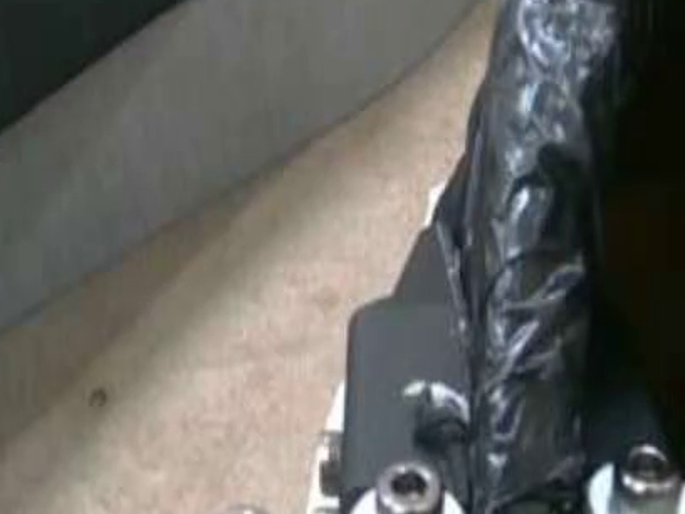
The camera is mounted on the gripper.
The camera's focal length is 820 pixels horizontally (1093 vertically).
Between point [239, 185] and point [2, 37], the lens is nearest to point [2, 37].
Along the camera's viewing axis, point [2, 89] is 628 mm out.
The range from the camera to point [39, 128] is 695 mm.
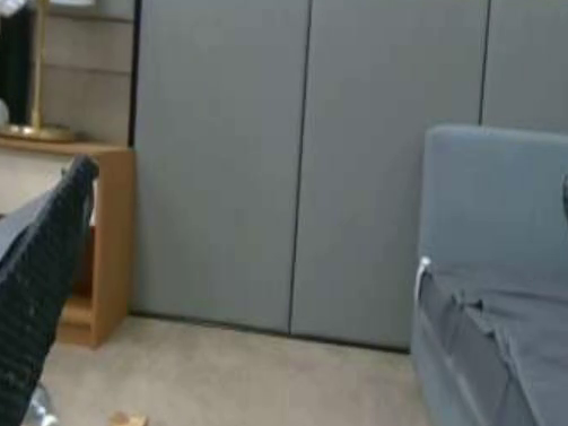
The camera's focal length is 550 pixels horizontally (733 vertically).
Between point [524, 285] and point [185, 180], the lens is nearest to point [524, 285].
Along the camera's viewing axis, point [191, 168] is 1761 mm out.
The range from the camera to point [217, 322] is 1808 mm.
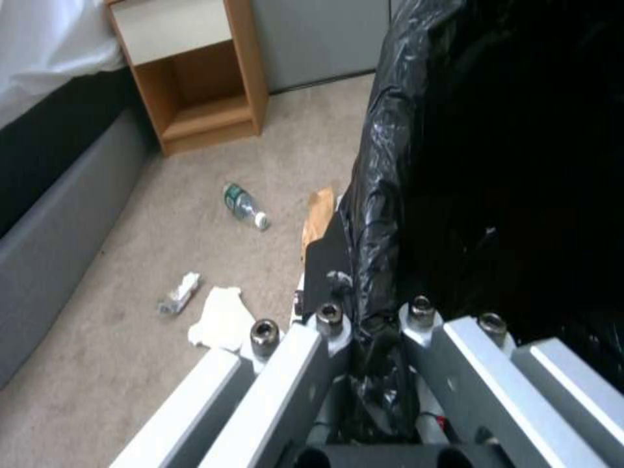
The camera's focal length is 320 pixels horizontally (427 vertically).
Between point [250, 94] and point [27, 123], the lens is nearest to point [27, 123].
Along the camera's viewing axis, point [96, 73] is 943 mm out.
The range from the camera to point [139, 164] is 1148 mm.
